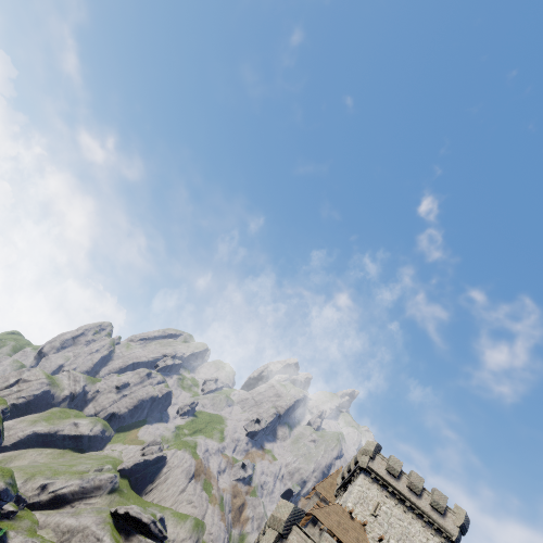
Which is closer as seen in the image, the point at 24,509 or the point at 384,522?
the point at 384,522

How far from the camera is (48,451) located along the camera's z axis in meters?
76.5

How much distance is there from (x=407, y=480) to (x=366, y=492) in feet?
16.2

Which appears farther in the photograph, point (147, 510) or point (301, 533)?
point (147, 510)

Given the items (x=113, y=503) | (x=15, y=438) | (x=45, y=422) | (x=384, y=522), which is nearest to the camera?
(x=384, y=522)

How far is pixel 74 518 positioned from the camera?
56.2 meters

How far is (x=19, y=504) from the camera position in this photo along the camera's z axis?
53940mm

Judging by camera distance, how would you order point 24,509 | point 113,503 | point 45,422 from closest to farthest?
point 24,509, point 113,503, point 45,422

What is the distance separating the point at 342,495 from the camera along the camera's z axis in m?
42.7

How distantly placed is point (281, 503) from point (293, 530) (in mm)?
1653

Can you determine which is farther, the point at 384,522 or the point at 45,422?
the point at 45,422

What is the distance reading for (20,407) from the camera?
3139 inches

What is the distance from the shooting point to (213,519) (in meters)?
79.6

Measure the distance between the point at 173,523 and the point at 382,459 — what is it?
169 ft

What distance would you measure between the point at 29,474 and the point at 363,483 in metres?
57.1

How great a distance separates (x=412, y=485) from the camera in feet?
125

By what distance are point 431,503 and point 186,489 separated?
205 ft

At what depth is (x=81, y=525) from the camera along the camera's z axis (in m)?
54.7

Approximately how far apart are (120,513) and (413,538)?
45.8 m

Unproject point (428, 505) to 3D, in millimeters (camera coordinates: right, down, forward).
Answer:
(16278, 24197, 37304)

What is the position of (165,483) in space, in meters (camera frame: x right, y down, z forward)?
(-24.27, 48.46, 81.76)

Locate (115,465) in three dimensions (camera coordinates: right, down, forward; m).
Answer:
(-33.25, 41.18, 75.87)

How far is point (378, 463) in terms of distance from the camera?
130 ft
